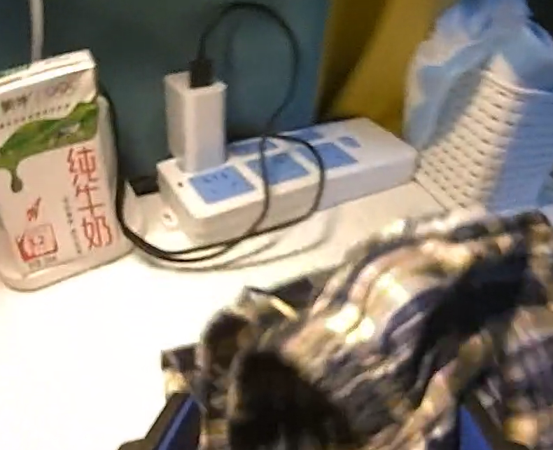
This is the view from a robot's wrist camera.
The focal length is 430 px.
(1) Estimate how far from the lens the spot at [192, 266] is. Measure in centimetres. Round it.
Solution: I'd say 25 cm.
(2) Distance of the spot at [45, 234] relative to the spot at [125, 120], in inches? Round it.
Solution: They're about 4 in apart.
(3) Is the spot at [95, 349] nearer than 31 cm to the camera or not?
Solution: yep
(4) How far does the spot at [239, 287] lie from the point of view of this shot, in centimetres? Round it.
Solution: I'd say 24 cm.
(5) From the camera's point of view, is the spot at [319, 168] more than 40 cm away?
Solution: nope
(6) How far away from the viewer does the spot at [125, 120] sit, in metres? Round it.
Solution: The depth is 0.26 m.
